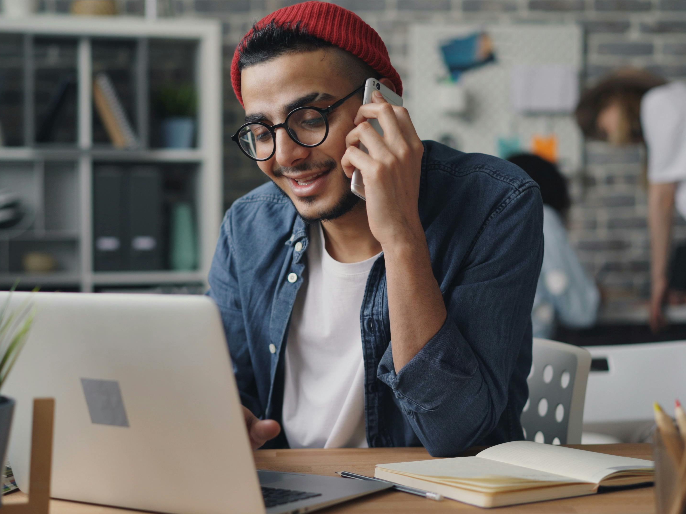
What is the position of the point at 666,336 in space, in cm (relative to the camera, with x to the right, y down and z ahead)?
(136, 33, 330)

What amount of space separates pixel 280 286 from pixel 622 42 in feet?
10.2

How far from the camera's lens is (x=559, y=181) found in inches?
108

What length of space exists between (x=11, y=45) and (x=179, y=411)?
306 centimetres

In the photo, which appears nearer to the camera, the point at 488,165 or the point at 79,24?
the point at 488,165

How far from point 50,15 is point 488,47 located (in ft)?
6.55

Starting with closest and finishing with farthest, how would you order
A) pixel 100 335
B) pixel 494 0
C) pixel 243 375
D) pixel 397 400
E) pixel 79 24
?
pixel 100 335
pixel 397 400
pixel 243 375
pixel 79 24
pixel 494 0

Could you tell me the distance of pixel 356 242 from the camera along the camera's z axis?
1.37 meters

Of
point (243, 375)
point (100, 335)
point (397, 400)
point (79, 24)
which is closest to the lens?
point (100, 335)

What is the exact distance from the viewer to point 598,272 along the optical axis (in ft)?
12.8

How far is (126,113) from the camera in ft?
10.6

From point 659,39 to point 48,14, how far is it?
2.90 meters

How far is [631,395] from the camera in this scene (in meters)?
1.69

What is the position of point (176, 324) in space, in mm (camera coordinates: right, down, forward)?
(-152, 62, 704)

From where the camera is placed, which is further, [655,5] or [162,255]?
[655,5]

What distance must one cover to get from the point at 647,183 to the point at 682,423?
3.33 metres

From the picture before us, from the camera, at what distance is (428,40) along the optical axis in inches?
148

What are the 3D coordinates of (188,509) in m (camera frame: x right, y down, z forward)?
(-0.16, 0.26, 0.78)

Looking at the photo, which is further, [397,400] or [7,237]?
[7,237]

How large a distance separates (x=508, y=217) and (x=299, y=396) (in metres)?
0.47

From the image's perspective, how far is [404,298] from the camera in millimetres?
1069

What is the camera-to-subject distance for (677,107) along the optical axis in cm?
307

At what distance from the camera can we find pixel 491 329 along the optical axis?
1.10m
